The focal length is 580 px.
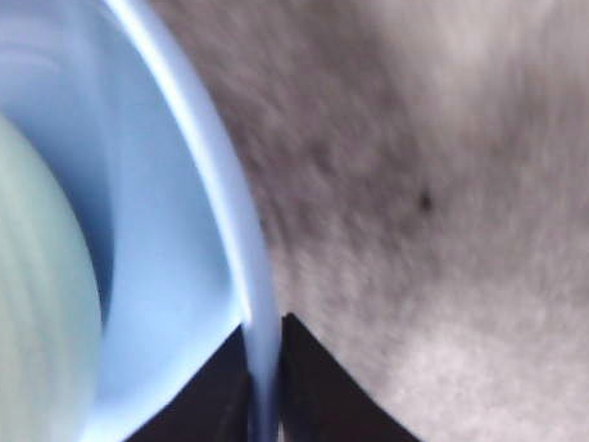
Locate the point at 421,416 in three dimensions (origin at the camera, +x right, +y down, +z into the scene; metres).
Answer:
(0.030, 0.046, 0.140)

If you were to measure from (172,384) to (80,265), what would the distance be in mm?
42

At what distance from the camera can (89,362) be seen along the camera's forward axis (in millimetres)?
130

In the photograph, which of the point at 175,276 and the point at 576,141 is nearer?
the point at 576,141

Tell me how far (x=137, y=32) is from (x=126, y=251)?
0.06 meters

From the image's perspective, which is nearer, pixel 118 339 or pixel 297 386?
pixel 297 386

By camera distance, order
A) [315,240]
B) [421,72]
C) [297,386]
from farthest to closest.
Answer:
[315,240] → [421,72] → [297,386]

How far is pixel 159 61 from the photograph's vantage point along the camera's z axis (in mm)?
119

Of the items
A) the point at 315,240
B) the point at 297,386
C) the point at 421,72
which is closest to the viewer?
the point at 297,386

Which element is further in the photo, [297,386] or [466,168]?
[466,168]

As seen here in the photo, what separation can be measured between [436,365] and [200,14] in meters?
0.10

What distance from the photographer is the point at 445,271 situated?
12.8 cm

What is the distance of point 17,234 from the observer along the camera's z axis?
0.361 ft

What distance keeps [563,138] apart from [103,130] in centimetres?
10.5

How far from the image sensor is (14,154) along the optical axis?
121 millimetres

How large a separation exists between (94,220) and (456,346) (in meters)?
0.10

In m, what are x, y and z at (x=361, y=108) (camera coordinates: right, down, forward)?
(0.015, -0.025, 0.126)

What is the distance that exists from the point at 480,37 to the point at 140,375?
0.389 feet

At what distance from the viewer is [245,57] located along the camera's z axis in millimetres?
134

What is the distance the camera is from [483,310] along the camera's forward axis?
12.7 centimetres

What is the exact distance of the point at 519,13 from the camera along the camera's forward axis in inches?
4.29

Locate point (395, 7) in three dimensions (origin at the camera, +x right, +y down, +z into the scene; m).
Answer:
(0.021, -0.044, 0.118)

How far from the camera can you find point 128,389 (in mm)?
161
